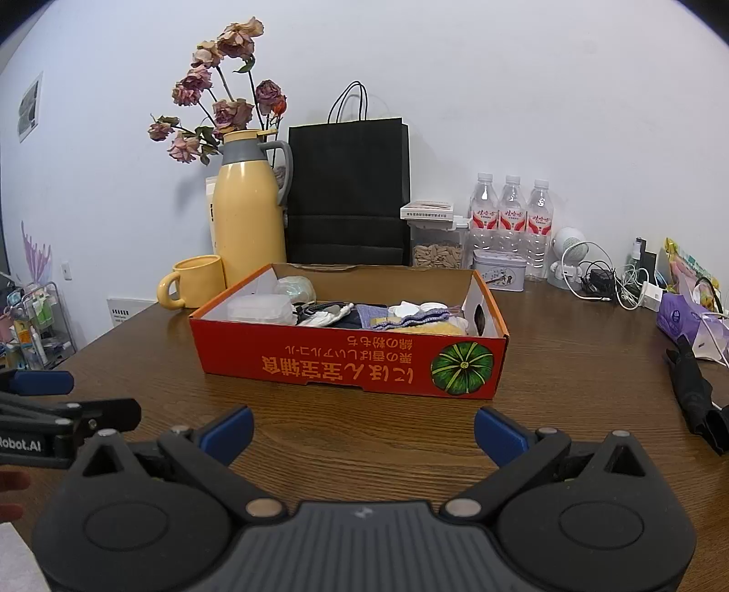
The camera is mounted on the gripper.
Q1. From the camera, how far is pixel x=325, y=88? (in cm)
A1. 64.5 centimetres from the camera.

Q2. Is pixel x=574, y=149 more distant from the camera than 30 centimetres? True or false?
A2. true

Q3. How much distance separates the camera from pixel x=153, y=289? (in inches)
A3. Pixel x=153, y=289 sits about 40.3 inches away.

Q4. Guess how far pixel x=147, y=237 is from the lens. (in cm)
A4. Its depth is about 94.2 centimetres.

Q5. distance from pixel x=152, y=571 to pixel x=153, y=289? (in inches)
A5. Around 48.6 inches, point to point.

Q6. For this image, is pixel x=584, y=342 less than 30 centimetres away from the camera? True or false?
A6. false

